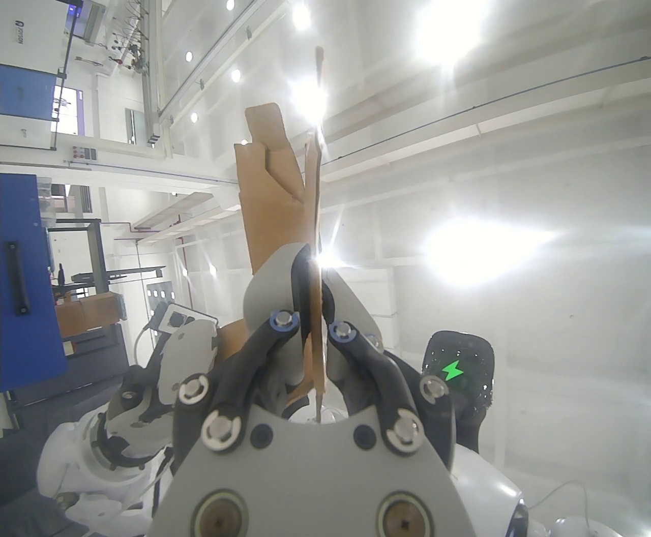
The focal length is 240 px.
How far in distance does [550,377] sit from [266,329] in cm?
501.9

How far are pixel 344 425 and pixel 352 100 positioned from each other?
5.922 meters

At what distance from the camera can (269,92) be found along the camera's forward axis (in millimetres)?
5105

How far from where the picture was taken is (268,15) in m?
3.859

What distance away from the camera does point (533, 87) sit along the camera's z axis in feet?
10.589

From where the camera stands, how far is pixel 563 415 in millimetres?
3205

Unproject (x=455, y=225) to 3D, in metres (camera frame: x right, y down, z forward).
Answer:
(2.537, -0.785, 4.371)

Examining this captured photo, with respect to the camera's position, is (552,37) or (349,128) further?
(349,128)

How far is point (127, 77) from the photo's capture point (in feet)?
18.545

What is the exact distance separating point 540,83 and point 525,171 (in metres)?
1.251

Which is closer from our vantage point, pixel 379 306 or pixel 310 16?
pixel 310 16

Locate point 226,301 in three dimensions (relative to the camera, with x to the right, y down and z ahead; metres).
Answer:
(-2.696, 1.002, 7.259)

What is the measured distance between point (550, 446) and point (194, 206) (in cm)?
965.3

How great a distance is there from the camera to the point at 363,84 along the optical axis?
14.805 feet

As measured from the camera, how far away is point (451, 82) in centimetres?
389.8

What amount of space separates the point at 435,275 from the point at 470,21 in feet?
13.059

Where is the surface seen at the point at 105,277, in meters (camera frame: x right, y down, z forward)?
(-1.414, 0.061, 1.569)

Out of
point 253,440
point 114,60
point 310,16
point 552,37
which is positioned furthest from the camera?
point 114,60

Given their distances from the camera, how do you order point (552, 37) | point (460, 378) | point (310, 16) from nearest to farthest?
point (460, 378), point (552, 37), point (310, 16)

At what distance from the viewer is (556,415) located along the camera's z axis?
128.75 inches

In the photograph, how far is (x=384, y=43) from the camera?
384.5 centimetres

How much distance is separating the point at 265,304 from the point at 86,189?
336.28 inches

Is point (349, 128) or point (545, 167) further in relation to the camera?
point (349, 128)
